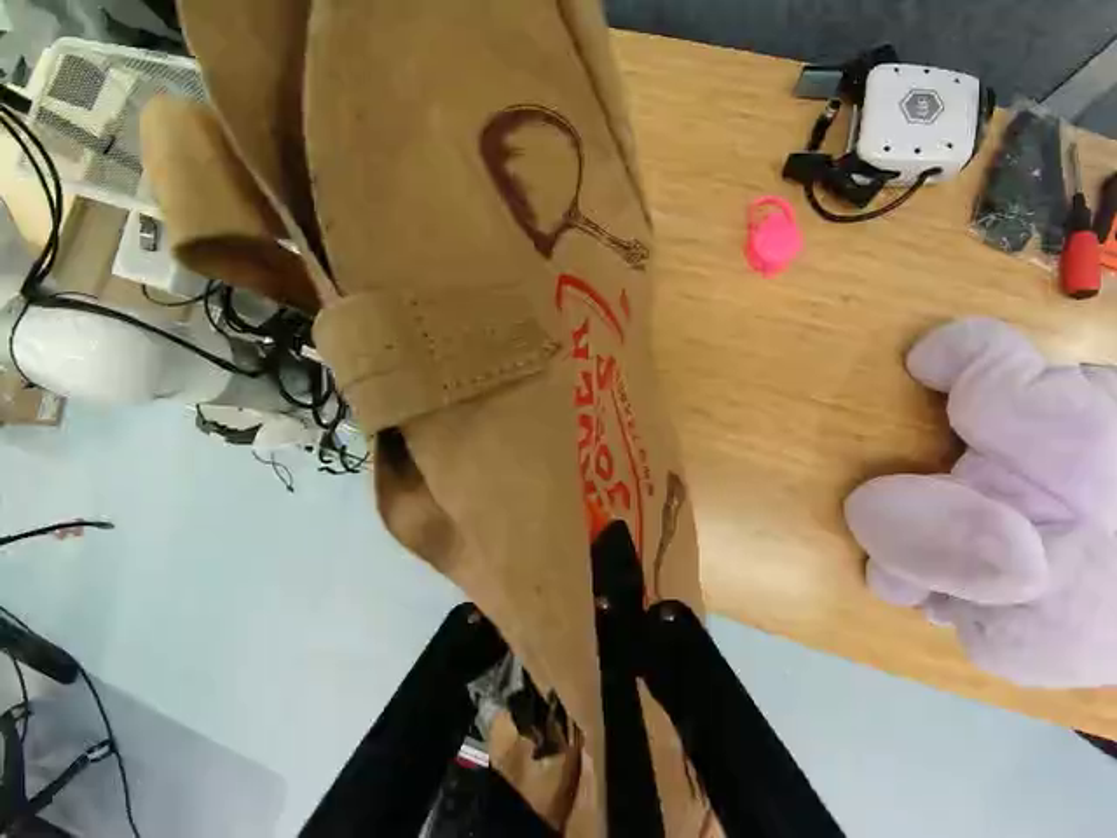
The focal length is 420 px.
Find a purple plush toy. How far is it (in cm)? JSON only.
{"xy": [999, 545], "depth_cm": 28.8}
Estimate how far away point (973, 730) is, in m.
0.99
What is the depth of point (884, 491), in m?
0.38
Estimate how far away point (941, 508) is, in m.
0.33
